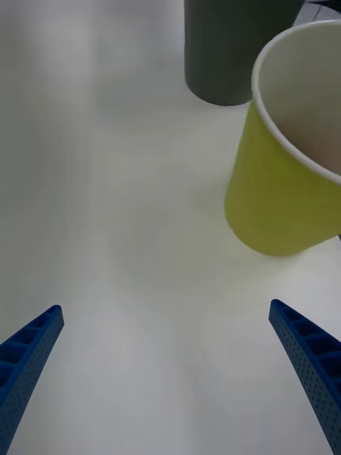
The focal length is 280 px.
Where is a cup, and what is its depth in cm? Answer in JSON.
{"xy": [285, 180], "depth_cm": 25.0}
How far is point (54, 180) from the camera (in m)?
0.466
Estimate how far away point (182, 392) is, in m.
0.349
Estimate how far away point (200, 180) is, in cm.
48.1
